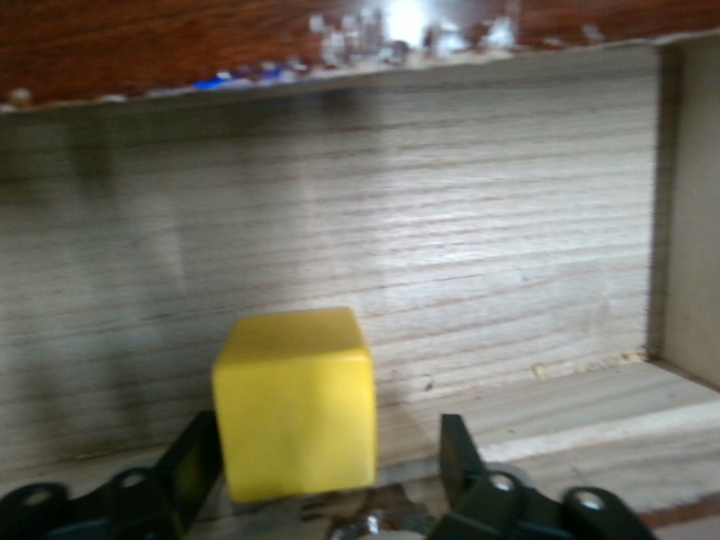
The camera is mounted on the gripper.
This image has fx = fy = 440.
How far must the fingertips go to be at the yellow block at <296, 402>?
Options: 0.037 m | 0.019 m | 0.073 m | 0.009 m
0.037 m
